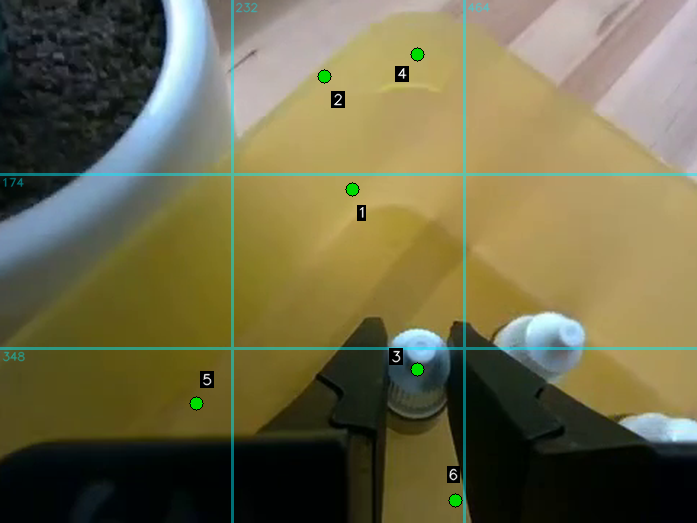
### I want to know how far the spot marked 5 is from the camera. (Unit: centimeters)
roughly 13.5cm

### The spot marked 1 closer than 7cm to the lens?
no

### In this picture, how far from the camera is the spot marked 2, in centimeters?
roughly 10.6cm

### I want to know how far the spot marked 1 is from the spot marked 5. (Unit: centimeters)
roughly 8.2cm

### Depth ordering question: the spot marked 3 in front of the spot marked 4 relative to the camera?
yes

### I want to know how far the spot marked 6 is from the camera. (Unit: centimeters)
roughly 13.0cm

